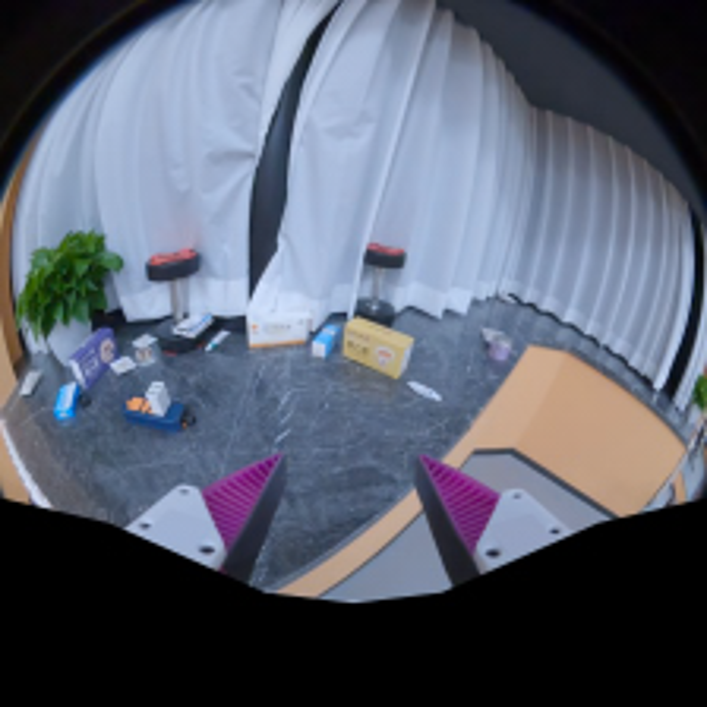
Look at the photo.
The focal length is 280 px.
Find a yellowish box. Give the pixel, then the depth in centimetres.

(x=377, y=345), 71 centimeters

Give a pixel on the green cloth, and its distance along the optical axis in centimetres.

The camera can't see the green cloth from here.

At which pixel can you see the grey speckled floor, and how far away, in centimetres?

(x=317, y=427), 54 centimeters

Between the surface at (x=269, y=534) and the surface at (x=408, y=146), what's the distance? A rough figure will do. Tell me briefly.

Looks like 105 centimeters.

